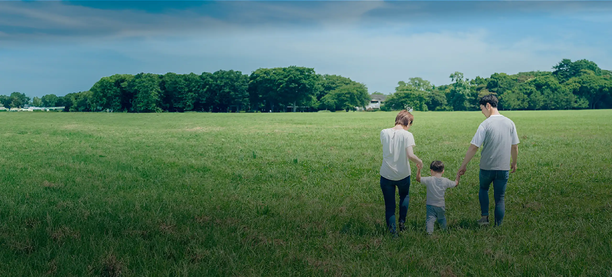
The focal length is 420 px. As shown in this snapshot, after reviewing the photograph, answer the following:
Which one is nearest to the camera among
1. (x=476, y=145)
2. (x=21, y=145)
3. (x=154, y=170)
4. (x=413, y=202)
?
(x=476, y=145)

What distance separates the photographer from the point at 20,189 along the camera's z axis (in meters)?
9.31

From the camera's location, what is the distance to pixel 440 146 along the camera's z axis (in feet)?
61.8

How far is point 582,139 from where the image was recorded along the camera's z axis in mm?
20891

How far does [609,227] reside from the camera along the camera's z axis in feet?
20.9

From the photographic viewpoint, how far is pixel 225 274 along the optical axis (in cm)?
473

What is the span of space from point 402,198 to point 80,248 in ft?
14.5

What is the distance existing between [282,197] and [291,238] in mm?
2814

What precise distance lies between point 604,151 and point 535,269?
47.9 ft

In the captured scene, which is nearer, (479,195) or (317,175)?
(479,195)

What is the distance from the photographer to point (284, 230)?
633 cm

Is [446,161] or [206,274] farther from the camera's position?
[446,161]

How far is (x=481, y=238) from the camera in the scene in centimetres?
586

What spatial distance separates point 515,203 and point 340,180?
4.02 m

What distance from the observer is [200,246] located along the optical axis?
18.1 ft

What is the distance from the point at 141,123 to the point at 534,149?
35.0m

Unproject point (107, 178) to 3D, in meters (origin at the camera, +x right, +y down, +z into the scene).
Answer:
(-5.16, 1.03, 10.90)

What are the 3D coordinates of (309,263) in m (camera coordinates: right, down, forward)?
(0.05, 1.50, 5.00)

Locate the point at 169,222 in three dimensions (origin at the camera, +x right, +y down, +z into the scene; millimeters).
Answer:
(-2154, 1335, 6605)

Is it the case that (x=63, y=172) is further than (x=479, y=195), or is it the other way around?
(x=63, y=172)

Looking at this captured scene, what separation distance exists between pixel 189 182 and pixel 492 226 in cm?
689

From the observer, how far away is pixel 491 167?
6.21 meters

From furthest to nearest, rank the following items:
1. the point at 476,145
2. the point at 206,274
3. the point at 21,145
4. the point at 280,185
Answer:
the point at 21,145, the point at 280,185, the point at 476,145, the point at 206,274
